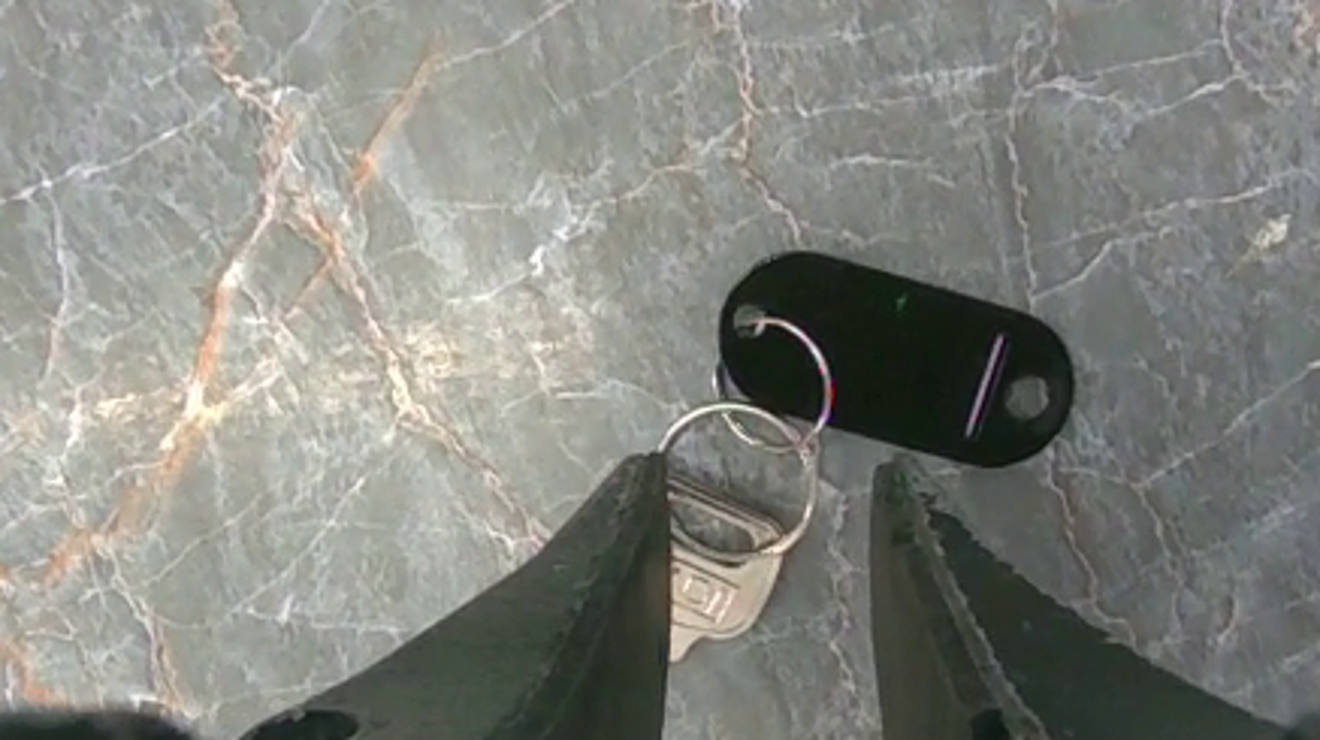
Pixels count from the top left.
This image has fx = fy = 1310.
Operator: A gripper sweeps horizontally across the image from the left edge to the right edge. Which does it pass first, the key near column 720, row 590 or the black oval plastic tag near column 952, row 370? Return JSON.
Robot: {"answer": "the key"}
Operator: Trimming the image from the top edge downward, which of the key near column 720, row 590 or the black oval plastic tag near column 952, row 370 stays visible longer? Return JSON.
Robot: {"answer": "the key"}
